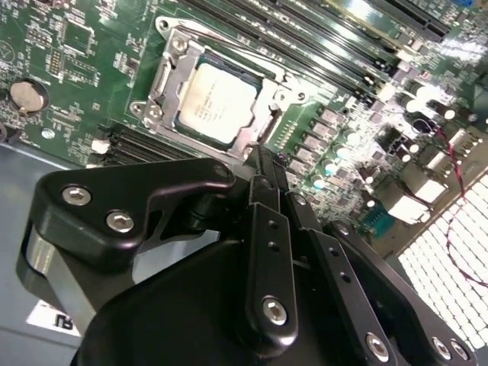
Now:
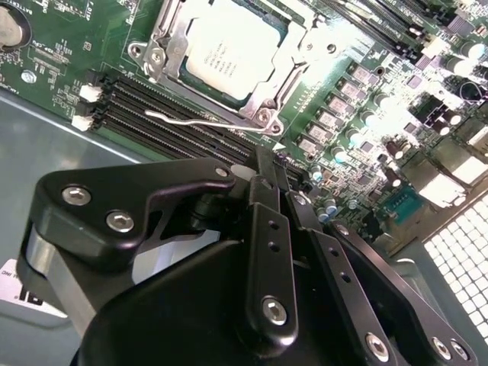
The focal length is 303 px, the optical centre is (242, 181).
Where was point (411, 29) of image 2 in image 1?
[366, 77]
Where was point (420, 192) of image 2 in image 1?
[389, 212]
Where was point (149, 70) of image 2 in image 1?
[149, 123]
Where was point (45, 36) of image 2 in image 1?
[61, 101]
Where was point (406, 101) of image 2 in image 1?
[370, 133]
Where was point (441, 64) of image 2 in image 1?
[396, 102]
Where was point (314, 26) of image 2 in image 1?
[284, 80]
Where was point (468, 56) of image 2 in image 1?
[417, 96]
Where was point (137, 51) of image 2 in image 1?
[138, 108]
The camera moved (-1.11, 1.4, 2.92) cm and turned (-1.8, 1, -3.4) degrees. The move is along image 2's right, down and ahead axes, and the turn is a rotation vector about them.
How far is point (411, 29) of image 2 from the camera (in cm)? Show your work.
Match in image 1: (366, 77)
Lens distortion: small
Corrected for the turn = (366, 77) rotated by (1.8, -1, 3.4) degrees = (367, 74)
Parallax in y = 74 - 29 = 45 px
Pixels from centre = 74 - 181 = -107 px
Depth = (focal length · move down - pixels from centre · move ahead) / parallax = (303 · 1.4 - (-107) · 2.92) / 45 = (424.2 - (-312.44)) / 45 = 736.64 / 45 = 16.4 cm
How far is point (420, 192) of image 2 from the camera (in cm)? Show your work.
Match in image 1: (389, 212)
Lens distortion: small
Corrected for the turn = (389, 212) rotated by (1.8, -1, 3.4) degrees = (380, 211)
Parallax in x = 380 - 420 = -40 px
Pixels from centre = 380 - 242 = 138 px
Depth = (focal length · move right - pixels from centre · move ahead) / parallax = (303 · (-1.11) - 138 · 2.92) / (-40) = (-336.33 - 402.96) / (-40) = -739.29 / (-40) = 18.5 cm
